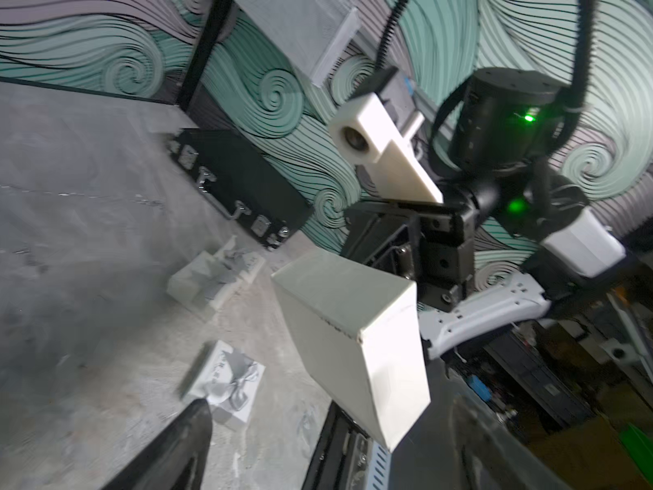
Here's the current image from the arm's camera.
Question: If the gripper pulled the lid at (228, 381) sideways toward itself, which way would the lid at (228, 381) slide, left or right, from the camera's view?
Answer: Right

Question: Suppose a check flags an error unless the lid at (228, 381) sits right of the gripper from the camera's view. Would the check pass?
Answer: No

